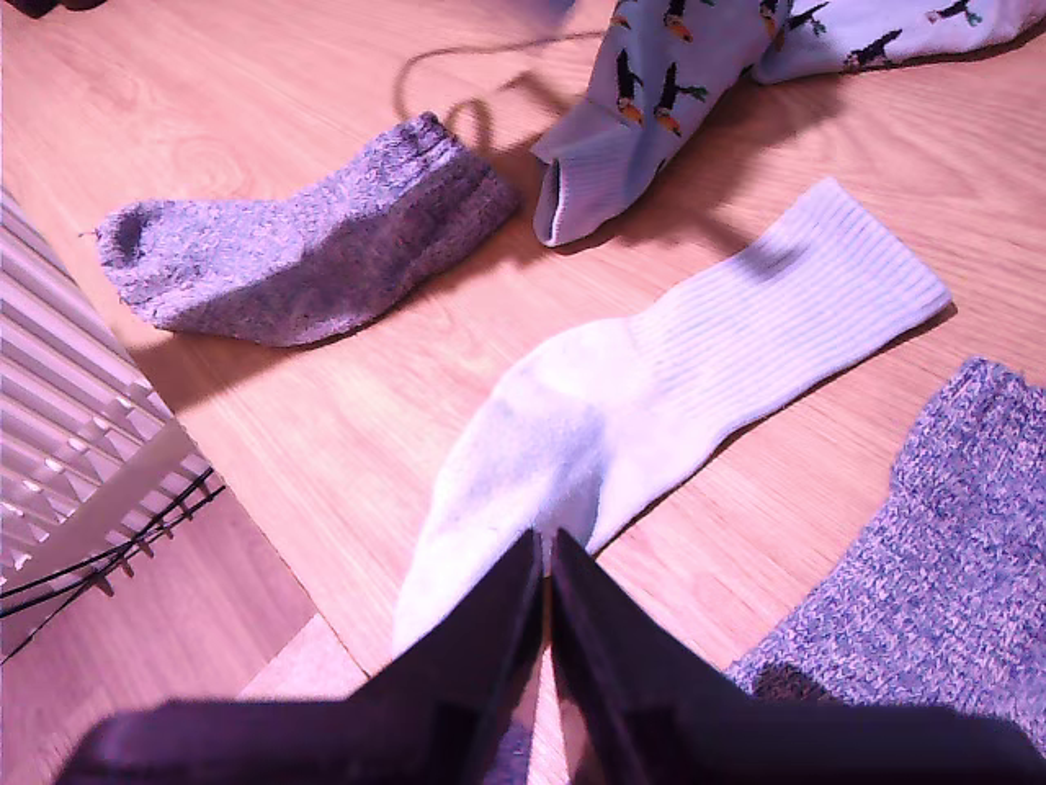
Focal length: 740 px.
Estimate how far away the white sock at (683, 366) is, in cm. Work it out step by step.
True size ≈ 20.4 cm
Opposite edges: (416, 555), (882, 227)
Size in the image = √((882 − 416)² + (555 − 227)²) = 570 px
Distance = focal length × true size / size in the image = 740 × 20.4 / 570 = 26.5 cm
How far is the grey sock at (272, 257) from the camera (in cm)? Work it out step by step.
True size ≈ 20.5 cm
Opposite edges: (127, 303), (507, 185)
Size in the image = √((507 − 127)² + (303 − 185)²) = 398 px
Distance = focal length × true size / size in the image = 740 × 20.5 / 398 = 38.1 cm
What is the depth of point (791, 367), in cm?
26.1
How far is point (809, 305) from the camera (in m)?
0.27
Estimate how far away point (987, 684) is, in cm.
19.0
